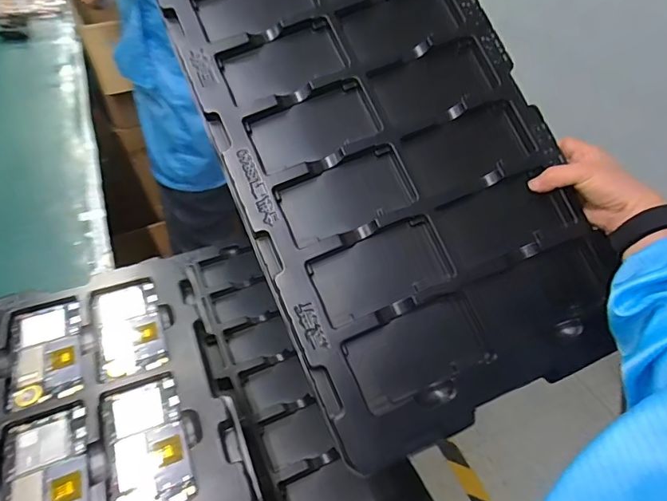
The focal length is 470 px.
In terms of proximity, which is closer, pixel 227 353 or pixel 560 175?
pixel 560 175

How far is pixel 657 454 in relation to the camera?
0.833 feet

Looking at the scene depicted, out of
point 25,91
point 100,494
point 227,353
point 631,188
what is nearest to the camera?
point 100,494

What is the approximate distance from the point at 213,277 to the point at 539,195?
564mm

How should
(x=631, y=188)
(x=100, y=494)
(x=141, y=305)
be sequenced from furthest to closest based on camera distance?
(x=141, y=305) → (x=631, y=188) → (x=100, y=494)

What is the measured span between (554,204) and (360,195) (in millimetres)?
202

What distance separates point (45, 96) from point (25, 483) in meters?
1.028

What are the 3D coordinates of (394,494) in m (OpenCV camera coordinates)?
(0.074, 0.299, 0.581)

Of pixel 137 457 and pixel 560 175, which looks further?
pixel 560 175

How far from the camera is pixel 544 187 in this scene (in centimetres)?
48.8

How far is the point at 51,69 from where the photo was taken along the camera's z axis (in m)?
1.158

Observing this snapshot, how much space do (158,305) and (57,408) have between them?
145 millimetres

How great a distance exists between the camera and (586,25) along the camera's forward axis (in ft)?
3.431

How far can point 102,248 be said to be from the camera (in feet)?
2.064

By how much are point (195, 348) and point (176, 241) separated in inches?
26.38

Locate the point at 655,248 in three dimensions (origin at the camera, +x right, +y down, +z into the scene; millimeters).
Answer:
(268, -1, 397)

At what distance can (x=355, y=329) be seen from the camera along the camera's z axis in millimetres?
443

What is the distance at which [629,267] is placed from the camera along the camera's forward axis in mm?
411

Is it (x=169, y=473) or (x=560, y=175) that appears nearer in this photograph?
(x=169, y=473)

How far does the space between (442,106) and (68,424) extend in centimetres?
48.8

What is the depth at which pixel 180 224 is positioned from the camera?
109.7 centimetres

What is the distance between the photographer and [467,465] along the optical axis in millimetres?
1170

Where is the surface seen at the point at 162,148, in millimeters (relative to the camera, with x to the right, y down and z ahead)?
(-367, -217, 997)
